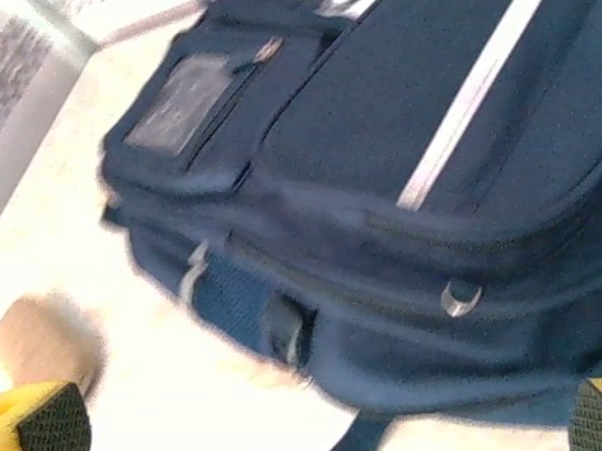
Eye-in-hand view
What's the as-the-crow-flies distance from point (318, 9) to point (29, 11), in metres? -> Roughly 0.645 metres.
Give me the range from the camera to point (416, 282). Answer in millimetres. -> Roughly 232 millimetres.
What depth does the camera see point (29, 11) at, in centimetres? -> Roughly 85.4 centimetres.
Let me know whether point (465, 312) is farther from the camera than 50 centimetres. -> No.
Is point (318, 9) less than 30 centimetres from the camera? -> No.
